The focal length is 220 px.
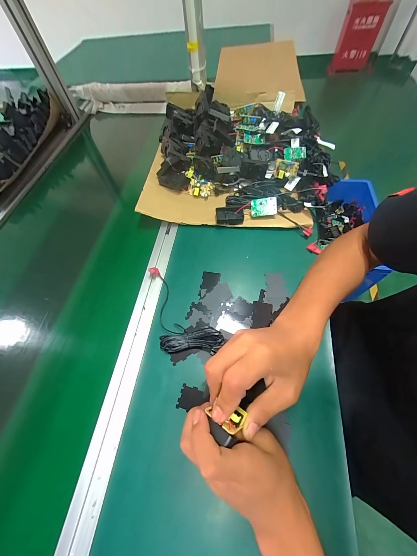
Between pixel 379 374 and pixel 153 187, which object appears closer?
pixel 379 374

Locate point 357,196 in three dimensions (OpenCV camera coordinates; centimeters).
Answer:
(75.5, -41.0, 110.0)

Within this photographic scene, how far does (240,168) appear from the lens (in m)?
0.48

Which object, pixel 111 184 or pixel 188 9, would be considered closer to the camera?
pixel 188 9

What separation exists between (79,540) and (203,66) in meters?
0.91

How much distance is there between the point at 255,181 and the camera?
0.51 metres

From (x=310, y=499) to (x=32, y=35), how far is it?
43.48 inches

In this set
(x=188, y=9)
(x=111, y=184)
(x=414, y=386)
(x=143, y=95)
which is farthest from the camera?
(x=111, y=184)

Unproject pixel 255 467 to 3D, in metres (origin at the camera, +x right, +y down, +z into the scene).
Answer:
(0.042, 0.170, 0.195)

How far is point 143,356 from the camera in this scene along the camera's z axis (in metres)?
0.35

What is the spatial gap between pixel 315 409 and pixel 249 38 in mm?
1231

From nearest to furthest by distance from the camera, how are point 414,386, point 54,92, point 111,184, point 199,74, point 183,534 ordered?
point 414,386, point 183,534, point 199,74, point 54,92, point 111,184

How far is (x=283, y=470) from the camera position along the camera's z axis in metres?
0.22

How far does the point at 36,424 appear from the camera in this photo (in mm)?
803

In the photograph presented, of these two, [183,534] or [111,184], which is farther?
[111,184]

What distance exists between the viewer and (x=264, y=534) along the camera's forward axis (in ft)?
0.69

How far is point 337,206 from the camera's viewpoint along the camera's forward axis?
1.17 m

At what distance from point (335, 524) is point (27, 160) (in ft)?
3.12

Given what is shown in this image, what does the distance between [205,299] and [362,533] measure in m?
1.12

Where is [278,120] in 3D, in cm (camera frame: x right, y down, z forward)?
(16.9, -37.9, 52.3)

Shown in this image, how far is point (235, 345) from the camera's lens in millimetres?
231

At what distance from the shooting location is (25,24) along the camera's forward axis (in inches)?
21.59

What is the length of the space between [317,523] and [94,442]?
295 mm
